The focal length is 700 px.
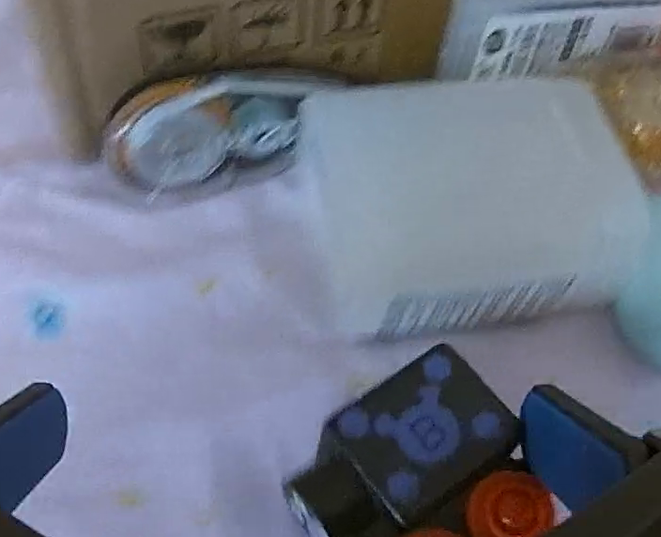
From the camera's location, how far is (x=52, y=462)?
123mm

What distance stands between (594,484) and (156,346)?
0.369 ft

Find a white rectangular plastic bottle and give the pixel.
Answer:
(462,206)

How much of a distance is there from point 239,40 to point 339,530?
126 mm

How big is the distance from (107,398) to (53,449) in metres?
0.041

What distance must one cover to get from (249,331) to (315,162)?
1.85 inches

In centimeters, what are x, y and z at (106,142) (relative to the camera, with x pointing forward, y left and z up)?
(17.9, 6.0, 3.4)

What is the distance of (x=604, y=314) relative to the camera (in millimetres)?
193

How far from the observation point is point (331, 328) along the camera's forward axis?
0.183m

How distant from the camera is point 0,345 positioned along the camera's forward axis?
0.168 meters

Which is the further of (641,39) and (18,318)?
(641,39)

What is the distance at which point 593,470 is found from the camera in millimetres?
107

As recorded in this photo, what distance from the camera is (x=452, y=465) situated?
5.32 inches

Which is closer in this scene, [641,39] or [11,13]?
[641,39]

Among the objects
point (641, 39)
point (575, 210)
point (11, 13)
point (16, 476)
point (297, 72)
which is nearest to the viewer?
point (16, 476)

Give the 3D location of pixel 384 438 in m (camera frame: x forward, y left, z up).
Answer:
(0.138, -0.011, -0.034)

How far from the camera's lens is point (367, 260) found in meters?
0.155

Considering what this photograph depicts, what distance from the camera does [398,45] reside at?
0.661 feet
